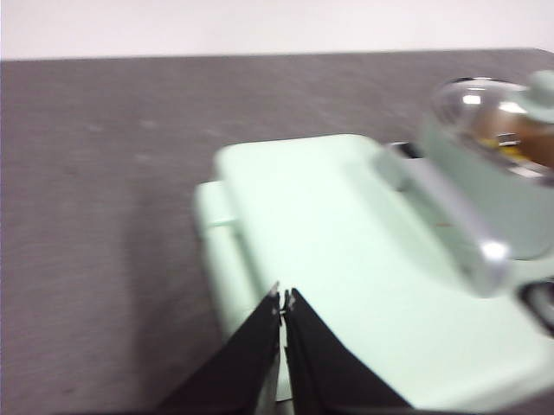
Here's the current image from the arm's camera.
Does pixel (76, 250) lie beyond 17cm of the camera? yes
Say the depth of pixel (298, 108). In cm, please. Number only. 59.4
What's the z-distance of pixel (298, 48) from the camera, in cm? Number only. 73.9
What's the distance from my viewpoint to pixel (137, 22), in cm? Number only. 61.0
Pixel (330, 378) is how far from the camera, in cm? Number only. 7.4
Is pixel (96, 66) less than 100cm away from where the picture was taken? yes
